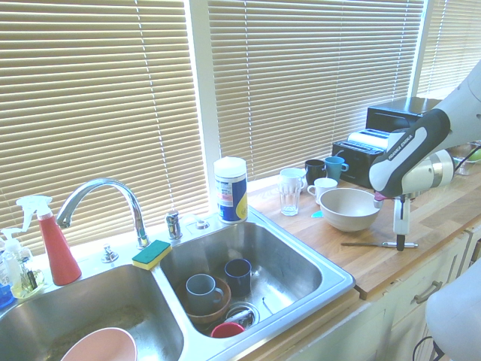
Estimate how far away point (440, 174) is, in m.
0.644
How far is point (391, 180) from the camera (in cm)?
63.7
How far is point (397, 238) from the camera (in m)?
0.821
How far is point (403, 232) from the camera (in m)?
0.750
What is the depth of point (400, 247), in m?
0.835
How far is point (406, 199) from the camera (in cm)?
76.7
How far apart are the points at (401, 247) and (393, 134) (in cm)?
32.2
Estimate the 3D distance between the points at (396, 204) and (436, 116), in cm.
30.4
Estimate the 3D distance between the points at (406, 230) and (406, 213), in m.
0.046
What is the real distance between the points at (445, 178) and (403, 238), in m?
0.229
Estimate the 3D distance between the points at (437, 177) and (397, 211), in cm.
13.4
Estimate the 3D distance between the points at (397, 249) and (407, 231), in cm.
12.3
